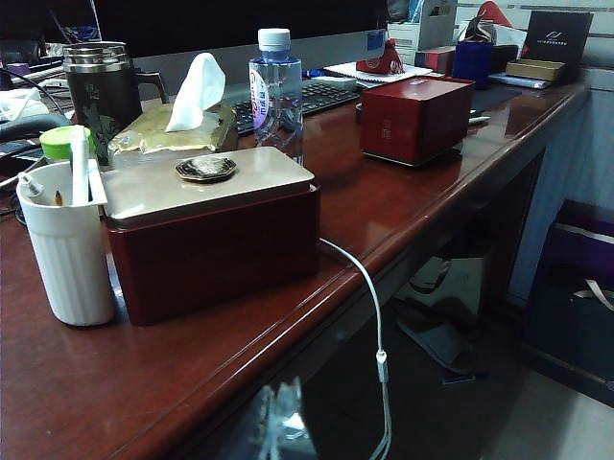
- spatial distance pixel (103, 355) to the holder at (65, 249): 76 mm
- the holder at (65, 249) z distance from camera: 291 mm
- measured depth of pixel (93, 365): 293 mm
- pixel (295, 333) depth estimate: 326 mm
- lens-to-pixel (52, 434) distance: 247 mm
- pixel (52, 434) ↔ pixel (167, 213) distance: 146 mm
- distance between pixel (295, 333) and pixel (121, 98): 410 mm
